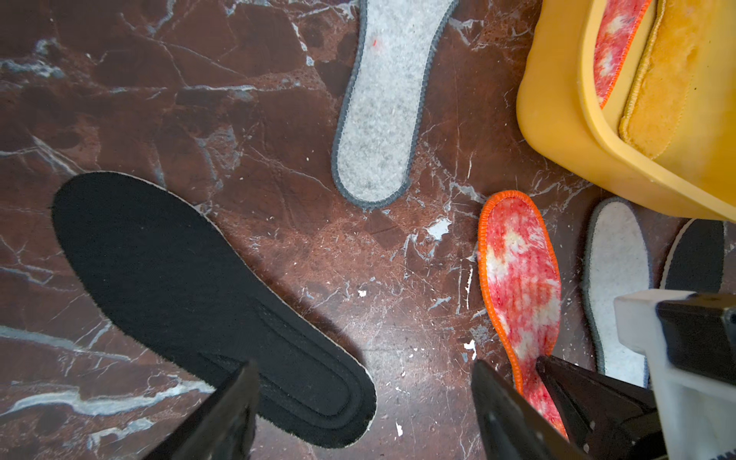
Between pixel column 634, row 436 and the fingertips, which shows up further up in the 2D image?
the fingertips
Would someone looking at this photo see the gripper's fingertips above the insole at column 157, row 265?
no
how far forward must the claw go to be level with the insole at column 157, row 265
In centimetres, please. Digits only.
7.1
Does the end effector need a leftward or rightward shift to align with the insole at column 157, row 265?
left
